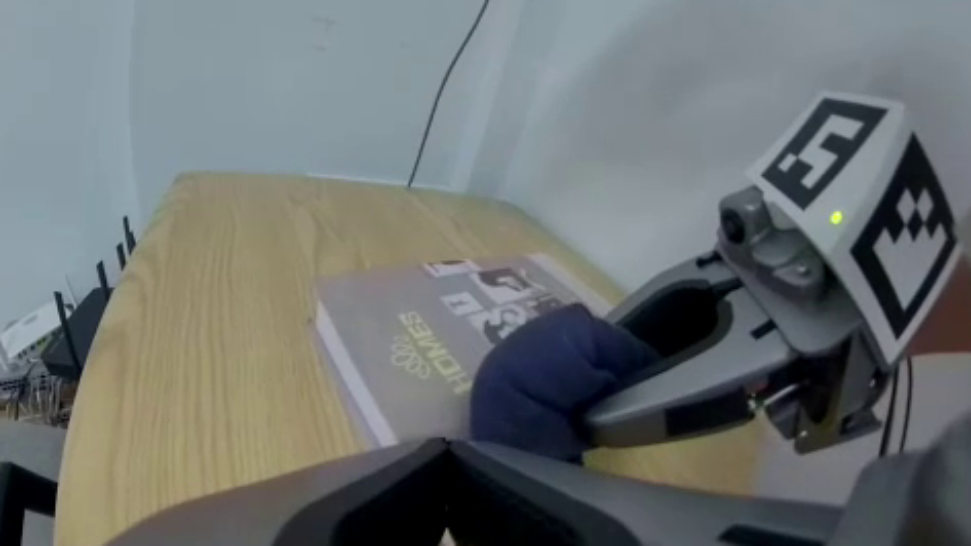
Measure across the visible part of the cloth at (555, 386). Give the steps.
True size ≈ 5.3 cm
Endpoints: (504, 340), (587, 414)
Apparent size = √((587 − 504)² + (414 − 340)²) = 111 px
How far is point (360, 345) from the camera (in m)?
0.165
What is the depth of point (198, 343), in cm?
17.3
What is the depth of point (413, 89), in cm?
56.0
